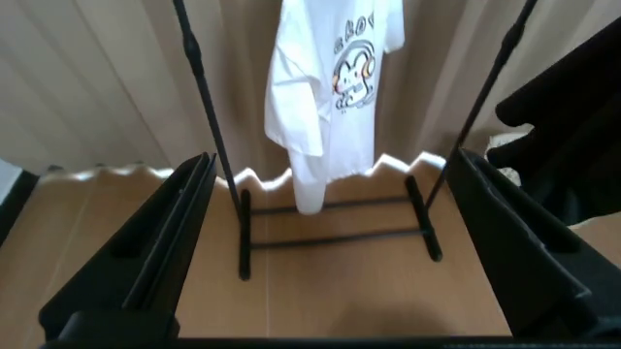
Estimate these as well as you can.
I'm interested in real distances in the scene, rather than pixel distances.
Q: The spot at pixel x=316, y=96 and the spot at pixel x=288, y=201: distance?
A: 88.3 cm
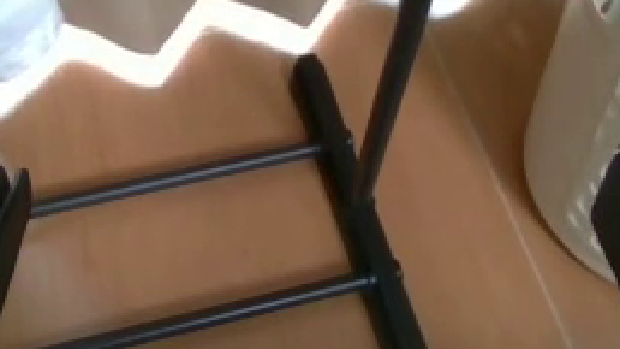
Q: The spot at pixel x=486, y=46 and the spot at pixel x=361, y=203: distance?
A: 31.3 cm
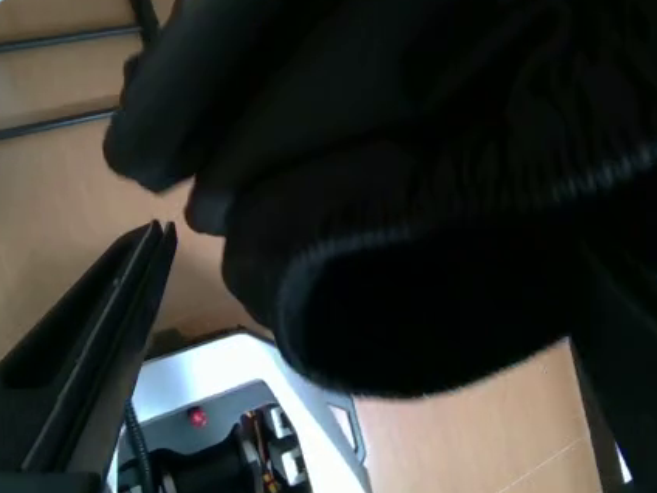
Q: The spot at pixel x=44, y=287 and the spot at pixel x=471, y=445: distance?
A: 118.8 cm
